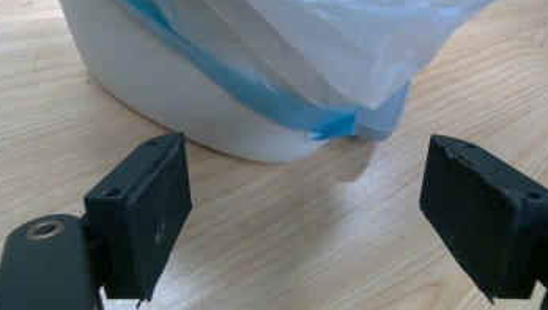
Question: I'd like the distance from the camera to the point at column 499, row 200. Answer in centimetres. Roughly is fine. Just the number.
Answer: 8

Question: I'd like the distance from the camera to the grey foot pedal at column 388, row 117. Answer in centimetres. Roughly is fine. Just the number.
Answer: 21

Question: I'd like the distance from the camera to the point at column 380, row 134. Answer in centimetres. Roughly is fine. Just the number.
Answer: 21

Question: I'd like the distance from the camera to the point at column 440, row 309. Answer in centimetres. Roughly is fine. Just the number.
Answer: 18

